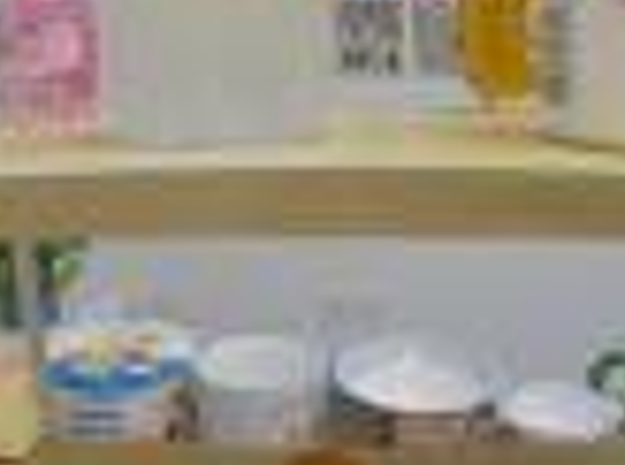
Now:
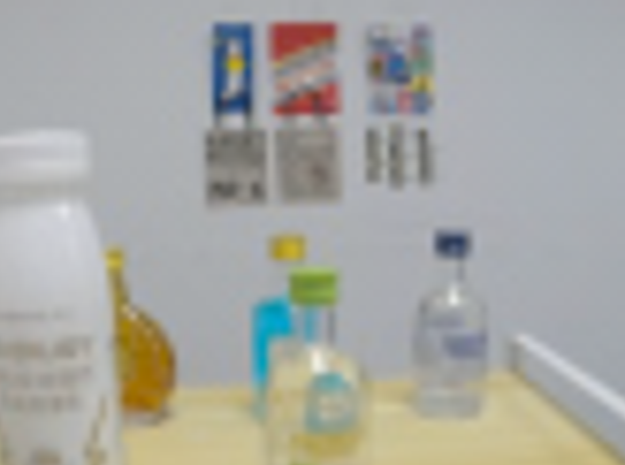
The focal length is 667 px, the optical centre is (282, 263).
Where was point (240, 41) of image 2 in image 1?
out of view
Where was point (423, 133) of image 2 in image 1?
hidden
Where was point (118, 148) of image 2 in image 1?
hidden
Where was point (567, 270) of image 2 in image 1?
out of view
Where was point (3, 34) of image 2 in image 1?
out of view
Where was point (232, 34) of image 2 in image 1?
out of view
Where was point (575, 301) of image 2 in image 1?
out of view
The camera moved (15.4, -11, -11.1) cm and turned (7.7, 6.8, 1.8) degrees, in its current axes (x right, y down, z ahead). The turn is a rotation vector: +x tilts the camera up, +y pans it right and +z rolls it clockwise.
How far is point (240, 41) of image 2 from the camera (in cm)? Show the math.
Same point in image 1: out of view, so can't triangulate
Depth ≈ 197.1 cm
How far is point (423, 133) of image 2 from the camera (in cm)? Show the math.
Same point in image 1: hidden, so can't triangulate
Depth ≈ 203.8 cm
